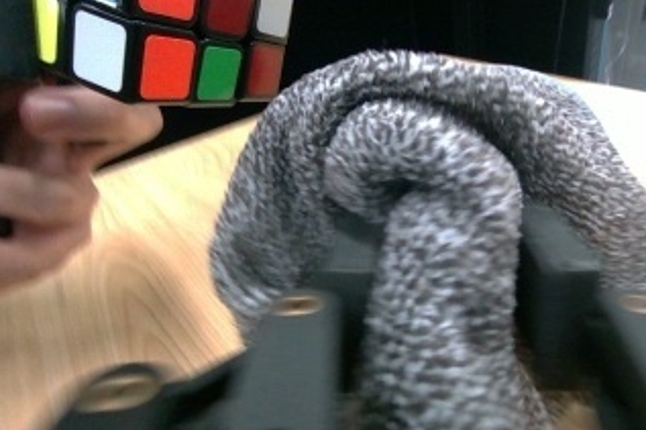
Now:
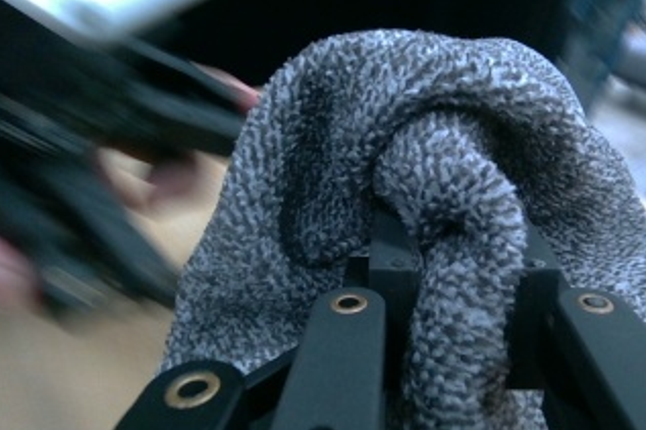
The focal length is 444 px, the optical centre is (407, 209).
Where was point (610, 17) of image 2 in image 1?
out of view
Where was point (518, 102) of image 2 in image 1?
moved
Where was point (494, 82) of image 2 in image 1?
moved
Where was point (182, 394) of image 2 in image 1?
on the gripper
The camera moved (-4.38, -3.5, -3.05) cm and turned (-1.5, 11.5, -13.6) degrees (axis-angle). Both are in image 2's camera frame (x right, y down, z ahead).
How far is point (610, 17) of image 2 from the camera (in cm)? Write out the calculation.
Same point in image 1: out of view, so can't triangulate
Depth ≈ 156.8 cm
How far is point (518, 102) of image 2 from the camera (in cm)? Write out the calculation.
Same point in image 1: it moved, so can't triangulate
Depth ≈ 8.8 cm
